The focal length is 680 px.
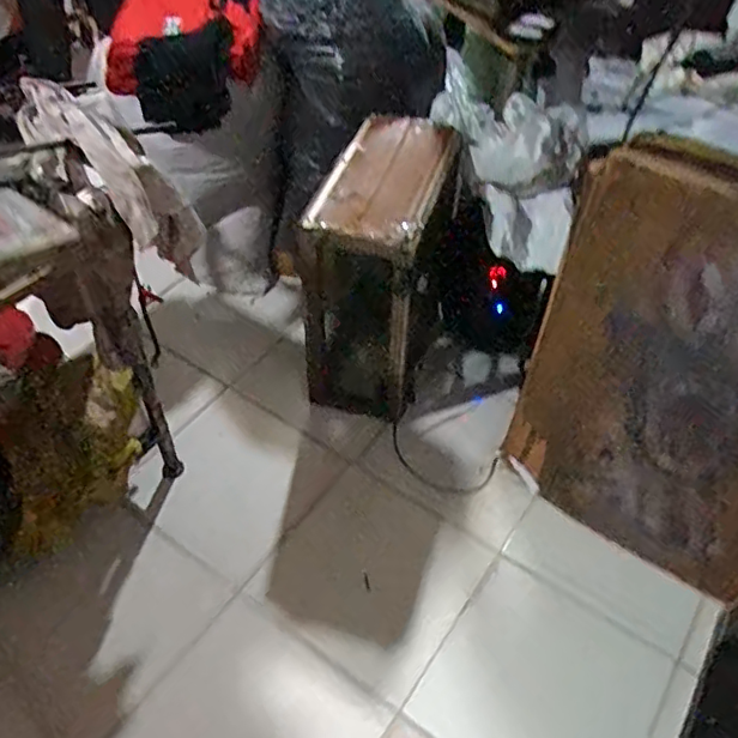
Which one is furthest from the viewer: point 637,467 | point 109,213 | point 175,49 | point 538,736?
point 175,49

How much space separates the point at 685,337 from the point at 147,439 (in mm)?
1106

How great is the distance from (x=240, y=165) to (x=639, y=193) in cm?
111.8

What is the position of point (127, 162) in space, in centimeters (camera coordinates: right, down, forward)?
(-43.9, -37.6, 124.4)

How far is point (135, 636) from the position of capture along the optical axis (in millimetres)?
1386

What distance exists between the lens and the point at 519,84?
1678mm

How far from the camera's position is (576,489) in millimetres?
1544

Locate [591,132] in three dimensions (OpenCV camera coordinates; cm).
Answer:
(44.0, -46.8, 135.3)

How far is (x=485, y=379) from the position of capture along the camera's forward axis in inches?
75.16

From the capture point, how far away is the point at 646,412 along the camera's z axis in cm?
139.9

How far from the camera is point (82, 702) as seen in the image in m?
1.33

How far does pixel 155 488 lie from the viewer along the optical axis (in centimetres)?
160.6

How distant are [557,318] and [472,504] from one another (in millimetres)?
478

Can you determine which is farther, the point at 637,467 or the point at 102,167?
the point at 637,467

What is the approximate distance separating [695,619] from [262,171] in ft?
5.08

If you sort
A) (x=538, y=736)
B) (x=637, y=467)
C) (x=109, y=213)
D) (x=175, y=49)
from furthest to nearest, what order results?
(x=175, y=49) > (x=637, y=467) > (x=538, y=736) > (x=109, y=213)

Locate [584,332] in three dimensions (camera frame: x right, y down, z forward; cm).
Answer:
(44.1, -7.5, 140.2)

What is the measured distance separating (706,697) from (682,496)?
0.38 metres

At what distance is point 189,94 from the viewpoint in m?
1.77

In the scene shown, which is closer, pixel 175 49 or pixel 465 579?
pixel 465 579

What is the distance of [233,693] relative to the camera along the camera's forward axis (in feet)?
4.34

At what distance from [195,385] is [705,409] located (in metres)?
1.22
